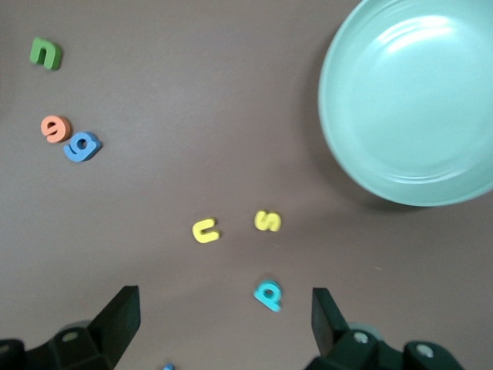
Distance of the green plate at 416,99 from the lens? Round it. Estimated at 11 inches.
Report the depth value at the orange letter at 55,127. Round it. Roughly 12 inches.
